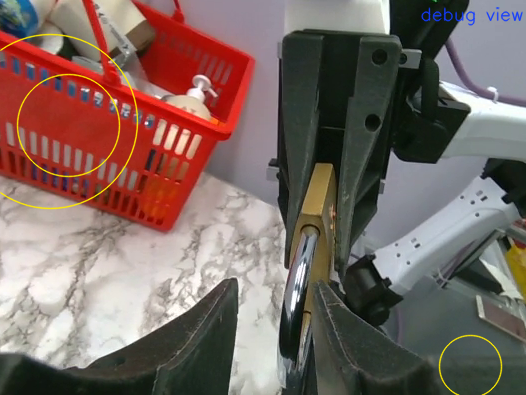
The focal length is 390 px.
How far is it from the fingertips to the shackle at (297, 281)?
roughly 1.1 cm
